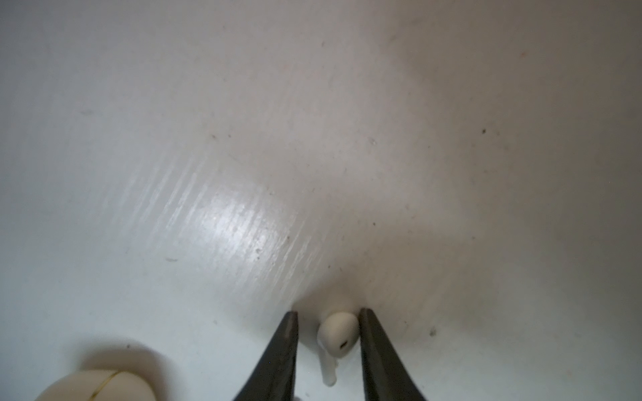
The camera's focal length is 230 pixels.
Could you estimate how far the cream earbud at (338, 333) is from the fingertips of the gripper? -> Approximately 6 millimeters.
